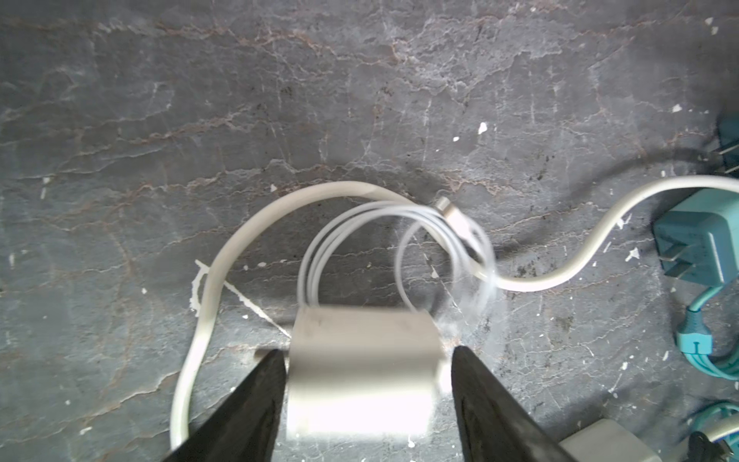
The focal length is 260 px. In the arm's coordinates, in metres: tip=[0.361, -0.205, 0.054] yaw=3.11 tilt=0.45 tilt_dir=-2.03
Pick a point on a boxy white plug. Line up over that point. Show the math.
Boxy white plug: pixel (360, 384)
Where the gripper would land: (367, 367)
Gap right in the picture ~ -0.004 m
Gap up in the picture ~ -0.004 m
Picture right, in the arm's axes = (cos(yaw), sin(yaw)) = (cos(3.11), sin(3.11)) = (-1.000, 0.032)
Picture up, in the arm's axes = (-sin(yaw), cos(yaw)) = (-0.032, -1.000)
Move = gap right * picture right + gap up * picture up = -0.004 * (-1.000, 0.032) + (-0.004) * (-0.032, -1.000) = (0.004, 0.004) m
Target = tip + move = (0.361, -0.205) + (0.004, 0.004) = (0.365, -0.201) m
Length of the move = sqrt(0.004**2 + 0.004**2) = 0.006 m
Lined up already (within 0.02 m)? 0.006 < 0.02, so yes
